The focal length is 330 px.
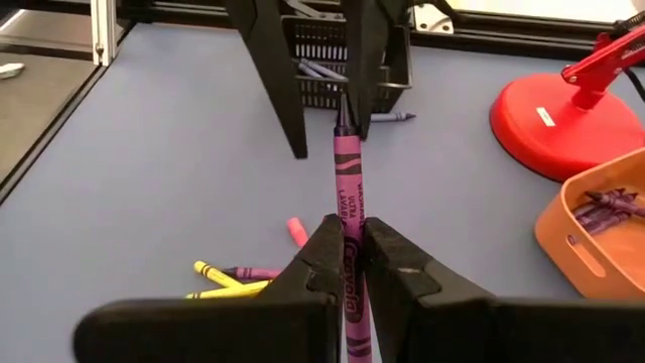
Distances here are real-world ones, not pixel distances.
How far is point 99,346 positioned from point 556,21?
618mm

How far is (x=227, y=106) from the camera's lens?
38.3cm

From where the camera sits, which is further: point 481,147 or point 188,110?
point 188,110

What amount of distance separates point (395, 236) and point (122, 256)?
0.275 meters

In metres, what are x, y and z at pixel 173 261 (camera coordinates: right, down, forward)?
(-0.126, 0.068, 0.277)

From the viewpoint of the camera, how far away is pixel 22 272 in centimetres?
27.0

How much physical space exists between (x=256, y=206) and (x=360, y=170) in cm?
22.3

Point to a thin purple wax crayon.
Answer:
(349,218)

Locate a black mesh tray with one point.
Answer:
(343, 62)

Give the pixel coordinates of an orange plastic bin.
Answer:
[604, 237]

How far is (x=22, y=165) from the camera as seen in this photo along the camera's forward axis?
33.1cm

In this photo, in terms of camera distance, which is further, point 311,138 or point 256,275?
point 311,138

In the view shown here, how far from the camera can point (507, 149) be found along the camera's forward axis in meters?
0.348

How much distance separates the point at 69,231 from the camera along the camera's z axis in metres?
0.291

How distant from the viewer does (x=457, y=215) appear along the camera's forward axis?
30.7cm

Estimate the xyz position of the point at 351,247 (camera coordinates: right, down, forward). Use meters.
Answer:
(0.009, 0.020, 0.099)

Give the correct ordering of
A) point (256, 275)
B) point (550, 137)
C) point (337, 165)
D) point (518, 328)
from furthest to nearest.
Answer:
1. point (550, 137)
2. point (256, 275)
3. point (337, 165)
4. point (518, 328)

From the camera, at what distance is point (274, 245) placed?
0.287 m

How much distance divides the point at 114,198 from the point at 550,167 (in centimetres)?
42.9

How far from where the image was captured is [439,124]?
37.3 centimetres
